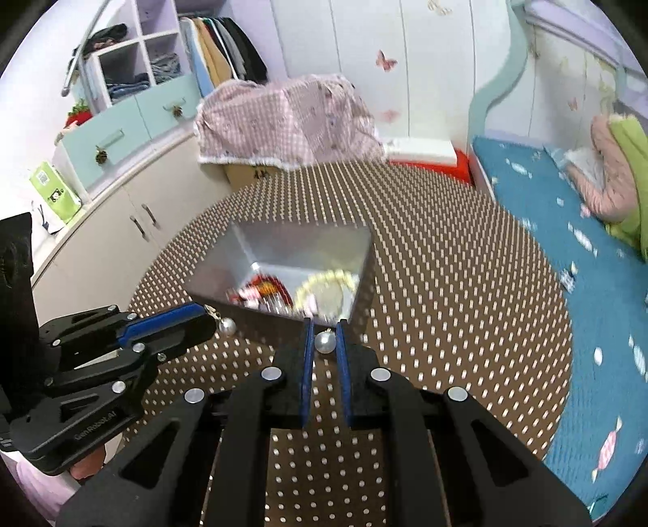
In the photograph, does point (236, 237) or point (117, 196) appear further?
point (117, 196)

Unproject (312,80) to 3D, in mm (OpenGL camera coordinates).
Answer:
(-51, 846, -925)

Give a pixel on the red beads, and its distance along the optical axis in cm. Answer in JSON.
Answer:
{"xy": [265, 290], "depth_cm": 25.3}

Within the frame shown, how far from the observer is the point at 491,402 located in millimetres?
142

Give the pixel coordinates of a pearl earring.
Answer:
(325, 341)

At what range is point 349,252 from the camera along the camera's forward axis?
0.23m

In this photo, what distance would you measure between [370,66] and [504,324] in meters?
1.52

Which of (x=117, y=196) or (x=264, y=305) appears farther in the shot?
(x=117, y=196)

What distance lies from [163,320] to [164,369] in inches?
5.77

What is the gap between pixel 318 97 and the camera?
970 millimetres

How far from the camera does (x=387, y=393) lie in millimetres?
69

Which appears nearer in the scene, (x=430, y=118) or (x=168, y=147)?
(x=168, y=147)

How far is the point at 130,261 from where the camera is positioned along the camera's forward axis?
0.74 m

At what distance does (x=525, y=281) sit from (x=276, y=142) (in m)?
0.96

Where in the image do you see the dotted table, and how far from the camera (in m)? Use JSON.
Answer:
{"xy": [446, 308], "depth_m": 0.212}

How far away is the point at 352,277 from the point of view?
0.25 metres

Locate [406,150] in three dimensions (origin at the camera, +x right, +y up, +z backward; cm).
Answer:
(45.0, 62.0, -120.6)

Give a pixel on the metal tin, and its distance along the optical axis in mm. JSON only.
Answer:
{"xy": [300, 243], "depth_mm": 242}

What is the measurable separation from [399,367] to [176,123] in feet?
4.14

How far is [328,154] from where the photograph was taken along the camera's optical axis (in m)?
1.17

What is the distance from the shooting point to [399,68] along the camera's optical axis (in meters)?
1.06
